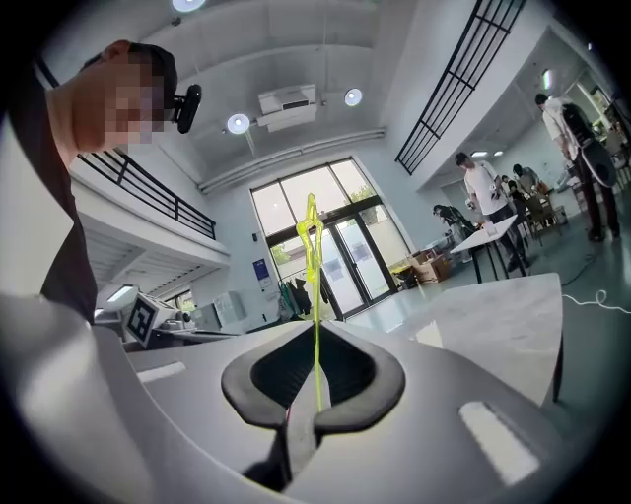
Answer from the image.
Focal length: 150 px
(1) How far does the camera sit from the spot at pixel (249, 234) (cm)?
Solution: 355.1 centimetres.
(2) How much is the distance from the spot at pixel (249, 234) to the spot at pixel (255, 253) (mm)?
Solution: 528 millimetres.
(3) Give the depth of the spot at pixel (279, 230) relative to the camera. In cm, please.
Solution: 384.7 centimetres.
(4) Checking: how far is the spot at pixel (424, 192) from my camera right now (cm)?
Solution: 389.5 centimetres.
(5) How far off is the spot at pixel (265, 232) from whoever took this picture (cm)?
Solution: 384.4 centimetres.
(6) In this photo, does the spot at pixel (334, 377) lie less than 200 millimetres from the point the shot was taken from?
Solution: Yes.
